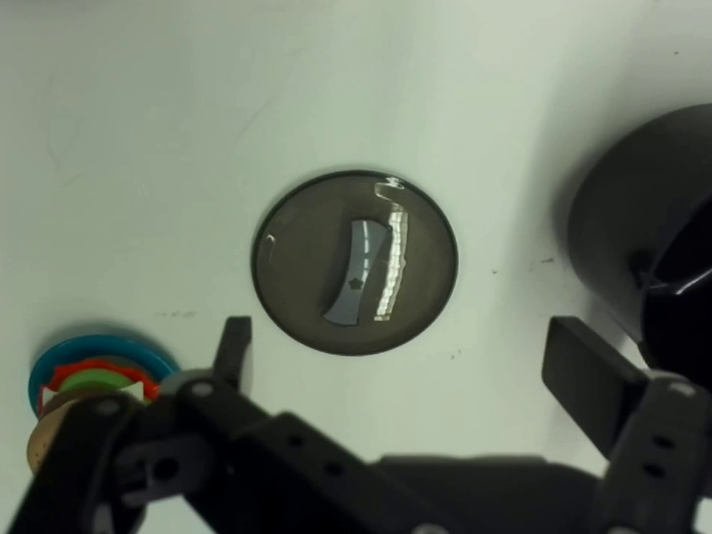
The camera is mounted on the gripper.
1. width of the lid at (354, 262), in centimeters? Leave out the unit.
11.4
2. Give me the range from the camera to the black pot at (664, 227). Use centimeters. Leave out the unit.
20.2
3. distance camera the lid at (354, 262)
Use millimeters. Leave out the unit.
304
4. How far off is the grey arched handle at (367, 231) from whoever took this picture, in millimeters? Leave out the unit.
296
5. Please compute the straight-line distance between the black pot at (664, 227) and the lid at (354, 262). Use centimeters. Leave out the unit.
14.5
